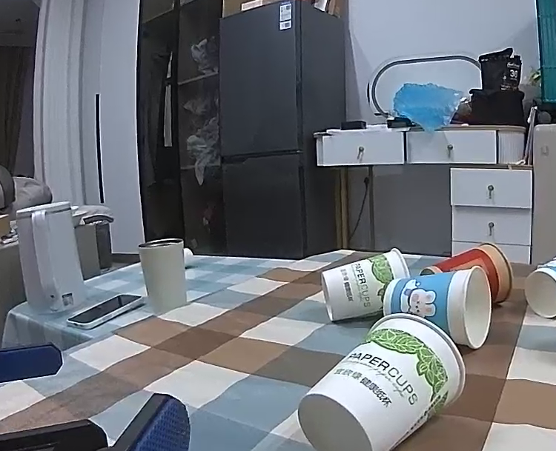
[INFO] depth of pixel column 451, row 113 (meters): 1.9
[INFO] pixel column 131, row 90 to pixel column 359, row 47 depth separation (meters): 0.4
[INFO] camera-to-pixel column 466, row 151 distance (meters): 1.8
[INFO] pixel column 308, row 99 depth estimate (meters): 2.2
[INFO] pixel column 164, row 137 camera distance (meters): 2.9
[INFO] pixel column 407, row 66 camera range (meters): 2.3
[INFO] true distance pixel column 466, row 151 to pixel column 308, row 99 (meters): 0.9
